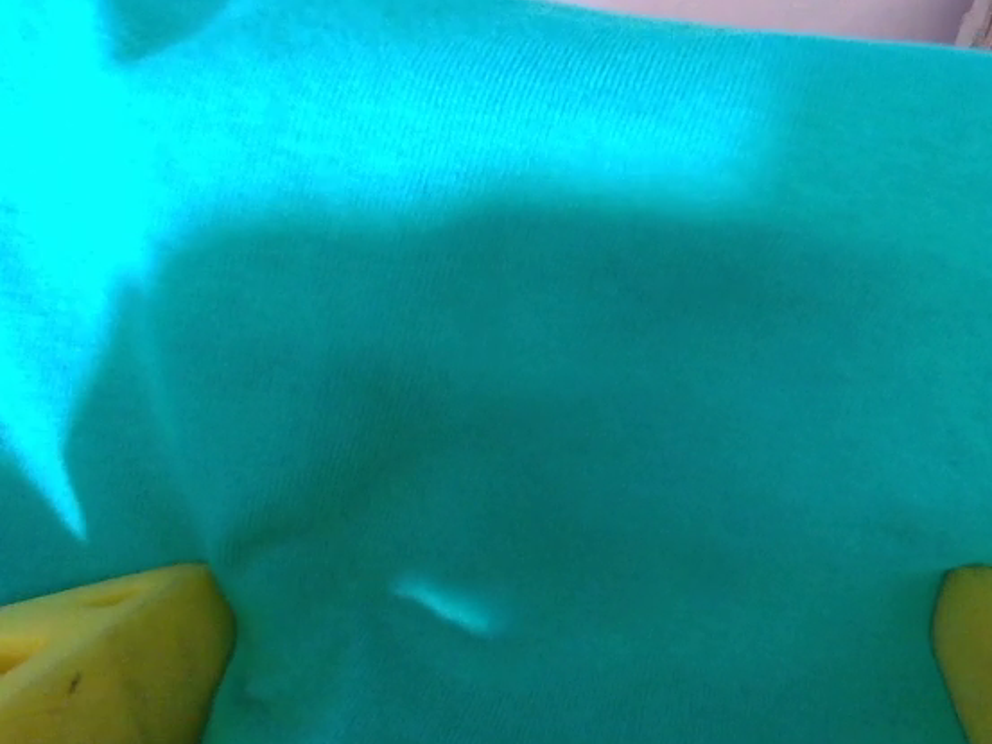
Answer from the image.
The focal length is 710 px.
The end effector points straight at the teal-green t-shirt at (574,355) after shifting 1 millimeter left and 28 millimeters up.
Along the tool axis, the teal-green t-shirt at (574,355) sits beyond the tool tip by 6 millimeters.
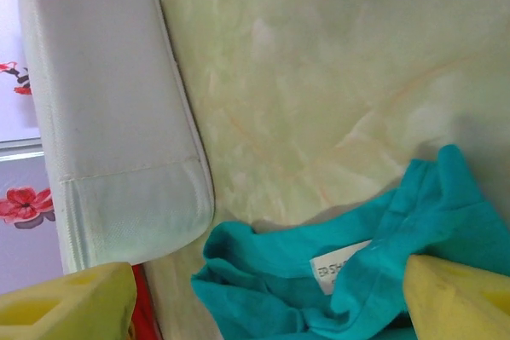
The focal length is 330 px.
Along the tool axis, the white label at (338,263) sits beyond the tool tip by 31 millimeters.
